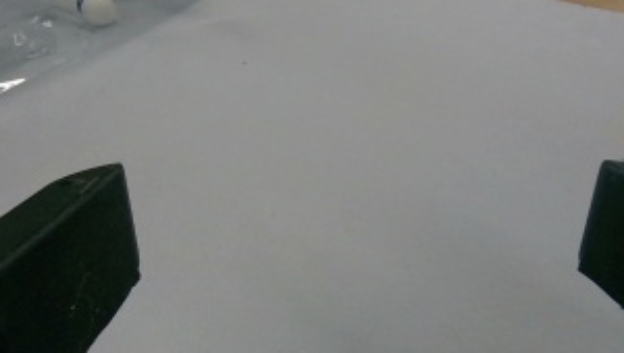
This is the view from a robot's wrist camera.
- the depth at the point at <256, 246> (m)? Format: JSON
- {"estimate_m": 0.210}
- the depth at the point at <521, 175> (m)? Format: JSON
- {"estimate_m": 0.228}
- the depth at the point at <179, 216> (m)? Format: JSON
- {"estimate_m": 0.227}
- the depth at the point at <367, 304> (m)? Format: JSON
- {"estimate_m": 0.184}
